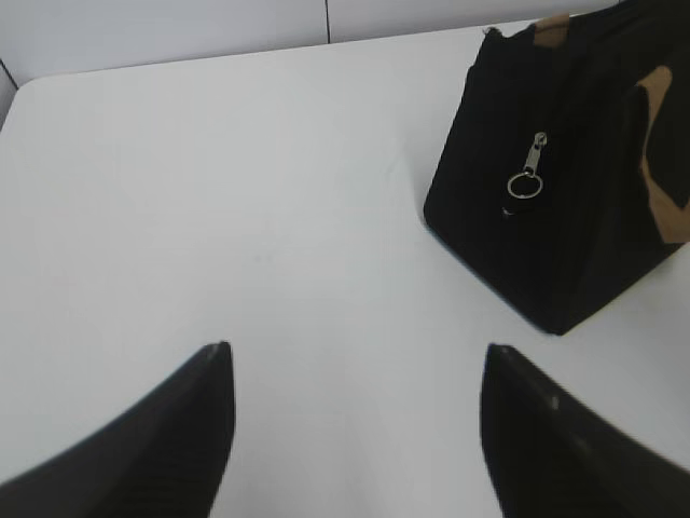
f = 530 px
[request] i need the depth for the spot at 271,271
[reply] Somewhere near 0.473 m.
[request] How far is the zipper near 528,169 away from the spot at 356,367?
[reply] 0.194 m
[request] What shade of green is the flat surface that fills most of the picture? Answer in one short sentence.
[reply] The surface is white, not green.
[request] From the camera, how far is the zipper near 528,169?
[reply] The camera is 0.374 m from the zipper near 528,169.
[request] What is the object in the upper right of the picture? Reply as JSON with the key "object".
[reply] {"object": "black bag"}
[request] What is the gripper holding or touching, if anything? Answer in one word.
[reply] Nothing
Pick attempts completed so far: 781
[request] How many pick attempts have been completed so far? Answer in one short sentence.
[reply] So far, 781 pick attempts have been completed.
